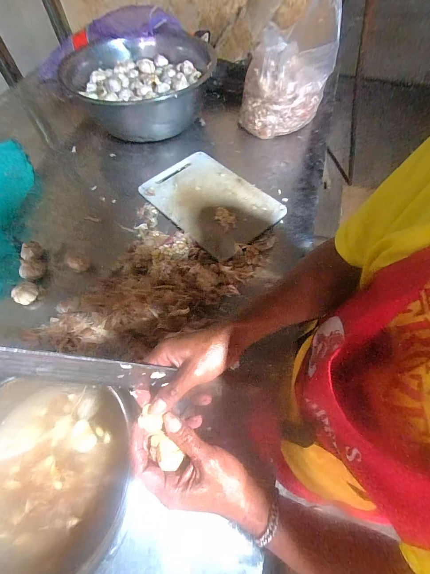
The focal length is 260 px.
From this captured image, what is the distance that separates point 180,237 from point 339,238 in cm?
38.5

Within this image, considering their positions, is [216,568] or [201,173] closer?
[216,568]

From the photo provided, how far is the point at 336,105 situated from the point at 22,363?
2129mm

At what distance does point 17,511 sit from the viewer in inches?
14.48

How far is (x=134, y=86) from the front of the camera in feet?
2.548

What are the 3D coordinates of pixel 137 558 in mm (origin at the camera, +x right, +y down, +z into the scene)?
(-110, 383, 367)

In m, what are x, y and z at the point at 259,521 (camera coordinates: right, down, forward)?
(0.045, 0.234, 0.259)

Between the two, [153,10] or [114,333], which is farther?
[153,10]

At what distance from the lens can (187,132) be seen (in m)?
0.822

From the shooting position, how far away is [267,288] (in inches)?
22.80

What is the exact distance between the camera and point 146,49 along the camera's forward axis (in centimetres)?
85.1

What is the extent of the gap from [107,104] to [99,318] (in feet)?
1.847

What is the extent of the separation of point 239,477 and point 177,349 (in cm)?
14.6

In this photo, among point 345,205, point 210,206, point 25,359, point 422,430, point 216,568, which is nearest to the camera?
point 422,430

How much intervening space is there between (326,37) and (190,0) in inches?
25.86

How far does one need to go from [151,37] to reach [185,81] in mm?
231

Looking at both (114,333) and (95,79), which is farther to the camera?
(95,79)

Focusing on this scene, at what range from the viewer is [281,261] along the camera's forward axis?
0.609 m

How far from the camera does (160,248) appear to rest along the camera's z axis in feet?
1.944

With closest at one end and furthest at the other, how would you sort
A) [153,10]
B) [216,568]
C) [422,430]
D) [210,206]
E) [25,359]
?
1. [422,430]
2. [25,359]
3. [216,568]
4. [210,206]
5. [153,10]

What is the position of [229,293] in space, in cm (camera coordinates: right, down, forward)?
(3.2, 1.4, 55.9)

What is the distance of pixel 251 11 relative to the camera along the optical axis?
35.37 inches

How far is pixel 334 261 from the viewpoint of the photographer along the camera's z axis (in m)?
0.603
